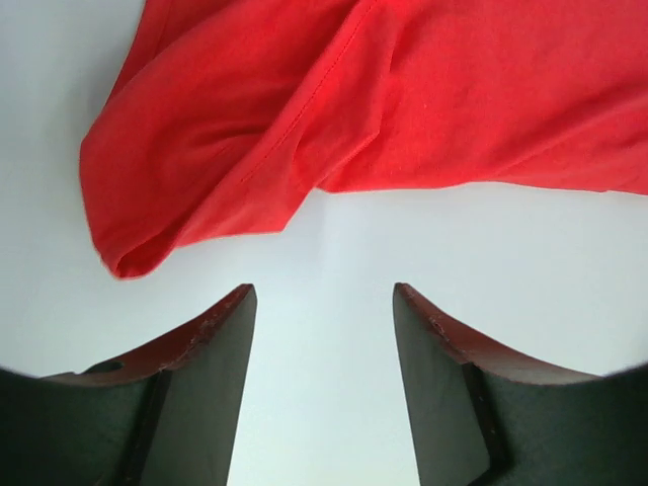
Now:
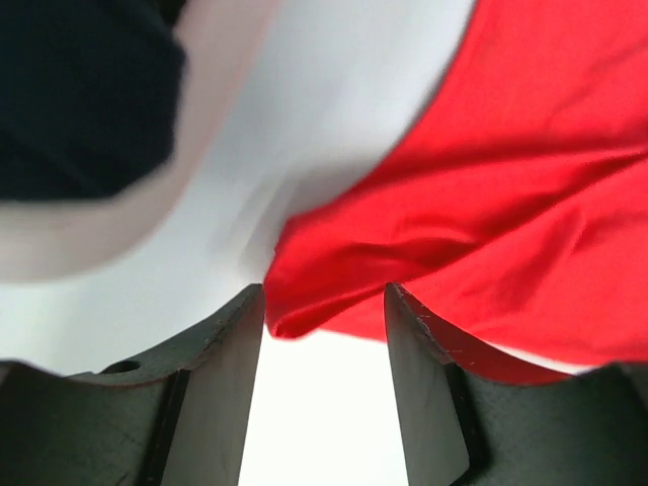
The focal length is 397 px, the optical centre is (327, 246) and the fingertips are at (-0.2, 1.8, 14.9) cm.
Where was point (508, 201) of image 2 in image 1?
[304, 26]
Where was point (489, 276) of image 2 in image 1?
[320, 116]
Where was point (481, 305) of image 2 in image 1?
[322, 148]
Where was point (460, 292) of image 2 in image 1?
[297, 144]
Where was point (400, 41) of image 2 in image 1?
out of view
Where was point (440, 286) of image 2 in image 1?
[277, 148]
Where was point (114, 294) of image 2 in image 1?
out of view
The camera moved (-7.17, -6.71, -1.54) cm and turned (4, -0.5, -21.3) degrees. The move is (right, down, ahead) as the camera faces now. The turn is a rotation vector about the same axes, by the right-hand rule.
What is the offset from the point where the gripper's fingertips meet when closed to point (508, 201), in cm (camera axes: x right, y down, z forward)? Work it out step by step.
Match in image 1: (304, 26)
Lens distortion: small
Corrected for the turn = (304, 26) rotated by (-4, 0.5, 21.3) degrees = (382, 67)
Parallax in y = 67 − 201 = -134 px
Pixels from centre = 67 − 246 = -179 px
Depth = (focal length × move down − pixels from centre × move ahead) / parallax = (397 × (-6.71) − (-179) × (-1.54)) / (-134) = (-2663.87 − 275.66) / (-134) = -2939.53 / (-134) = 21.9 cm
Right of the camera = (x − centre x) × depth / focal length = (508 − 327) × 21.9 / 397 = 10.0 cm
Down from the camera = (y − centre y) × depth / focal length = (201 − 246) × 21.9 / 397 = -2.5 cm
From the fingertips = (right, down, depth) − fingertips = (10.0, -2.5, 21.9) − (-0.2, 1.8, 14.9) = (10.2, -4.3, 7.0) cm
If I closed now, would that point be between the fingertips? no
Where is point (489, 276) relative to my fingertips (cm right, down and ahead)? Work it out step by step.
Match in image 1: (320, 116)
Lens distortion: small
Corrected for the turn = (320, 116) rotated by (-4, 0.5, 21.3) degrees = (365, 152)
Parallax in x = 365 − 489 = -124 px
Pixels from centre = 365 − 327 = 38 px
Depth = (focal length × move right − pixels from centre × move ahead) / parallax = (397 × (-7.17) − 38 × (-1.54)) / (-124) = (-2846.49 − (-58.52)) / (-124) = -2787.97 / (-124) = 22.5 cm
Right of the camera = (x − centre x) × depth / focal length = (489 − 327) × 22.5 / 397 = 9.2 cm
Down from the camera = (y − centre y) × depth / focal length = (276 − 246) × 22.5 / 397 = 1.7 cm
From the fingertips = (right, down, depth) − fingertips = (9.2, 1.7, 22.5) − (-0.2, 1.8, 14.9) = (9.4, -0.1, 7.6) cm
If I closed now, would that point be between the fingertips? no
